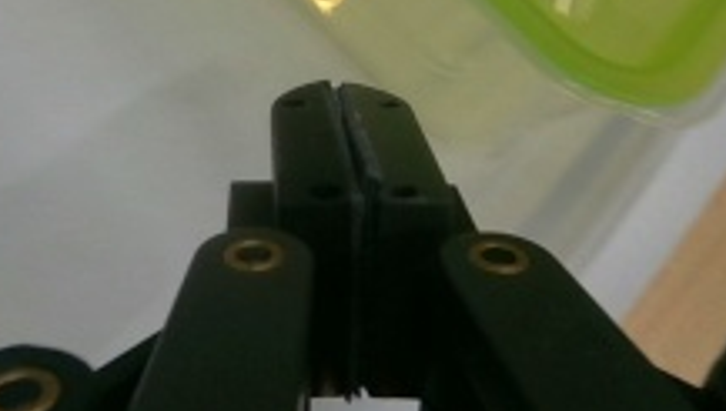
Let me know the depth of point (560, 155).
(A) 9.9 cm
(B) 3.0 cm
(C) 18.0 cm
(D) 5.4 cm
(C) 18.0 cm
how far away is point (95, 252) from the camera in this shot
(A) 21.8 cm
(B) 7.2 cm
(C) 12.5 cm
(C) 12.5 cm
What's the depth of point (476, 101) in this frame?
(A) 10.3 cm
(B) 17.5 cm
(B) 17.5 cm
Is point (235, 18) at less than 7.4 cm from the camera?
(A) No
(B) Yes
(A) No
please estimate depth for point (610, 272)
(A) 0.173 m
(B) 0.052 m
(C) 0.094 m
(A) 0.173 m
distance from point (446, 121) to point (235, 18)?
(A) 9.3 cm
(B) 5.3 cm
(B) 5.3 cm
